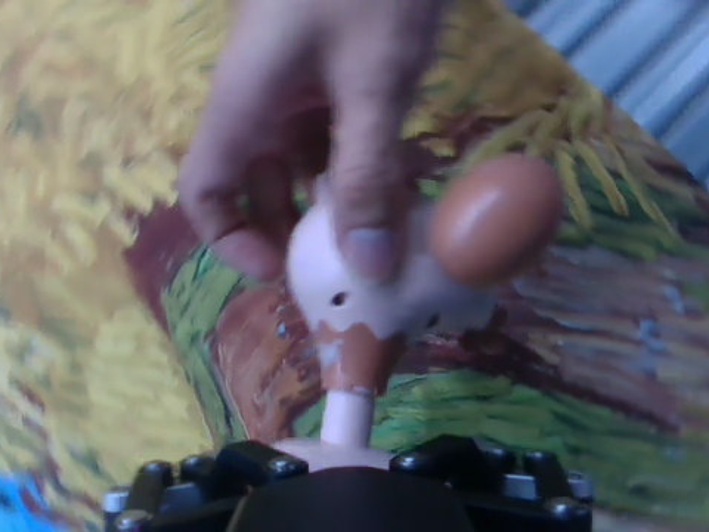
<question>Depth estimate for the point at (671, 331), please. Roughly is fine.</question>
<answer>41 centimetres.</answer>
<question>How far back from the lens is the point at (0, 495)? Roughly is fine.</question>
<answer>42 centimetres.</answer>
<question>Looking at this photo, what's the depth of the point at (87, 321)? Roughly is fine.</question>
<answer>43 centimetres.</answer>
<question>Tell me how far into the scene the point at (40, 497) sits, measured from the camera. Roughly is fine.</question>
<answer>42 centimetres.</answer>
